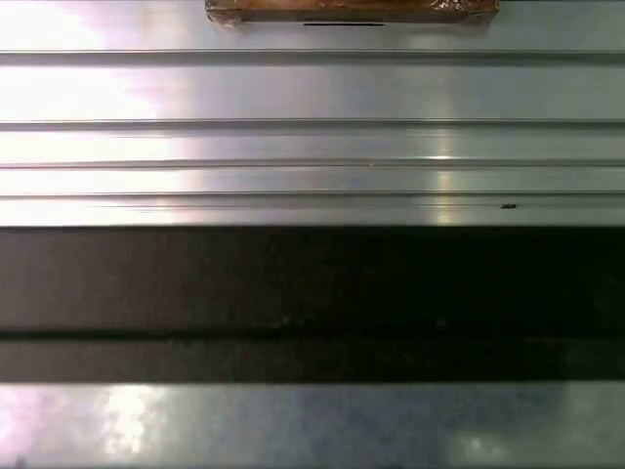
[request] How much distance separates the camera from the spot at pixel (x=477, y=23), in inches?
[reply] Somewhere near 8.4 in.
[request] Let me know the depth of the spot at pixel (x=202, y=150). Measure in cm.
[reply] About 21.2 cm.
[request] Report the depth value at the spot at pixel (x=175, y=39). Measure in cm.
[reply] 21.0 cm or so.
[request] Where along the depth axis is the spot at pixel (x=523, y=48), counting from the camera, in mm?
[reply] Roughly 212 mm from the viewpoint.
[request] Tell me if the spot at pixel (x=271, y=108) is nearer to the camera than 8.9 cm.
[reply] no
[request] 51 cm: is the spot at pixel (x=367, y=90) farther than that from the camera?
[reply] no
